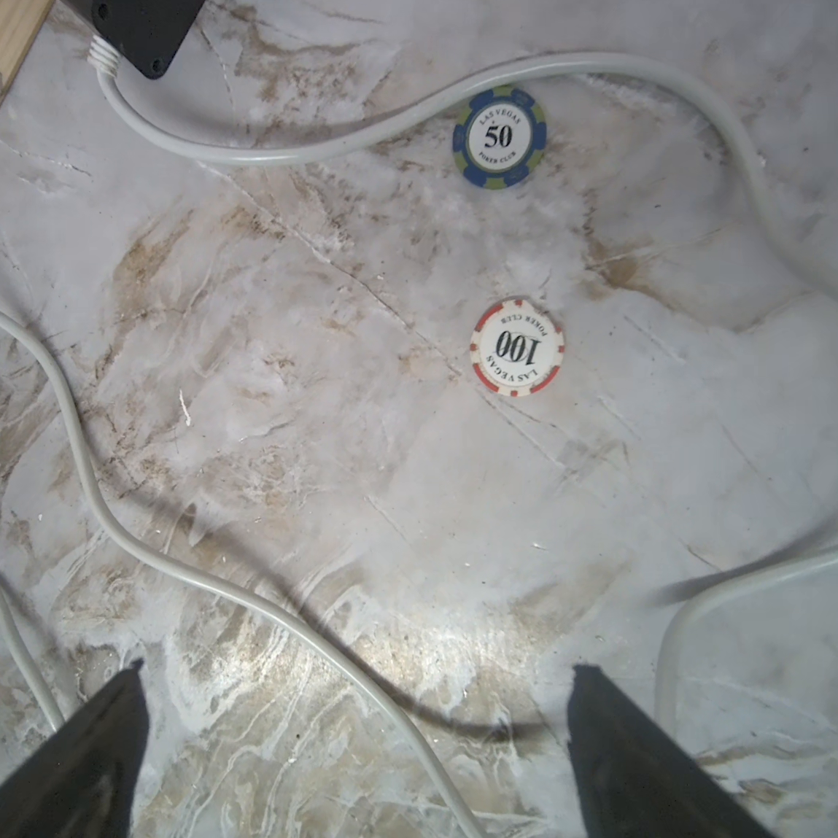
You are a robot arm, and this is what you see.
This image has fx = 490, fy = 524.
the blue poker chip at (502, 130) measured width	4 cm
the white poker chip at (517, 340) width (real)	4 cm
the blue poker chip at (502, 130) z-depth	21 cm
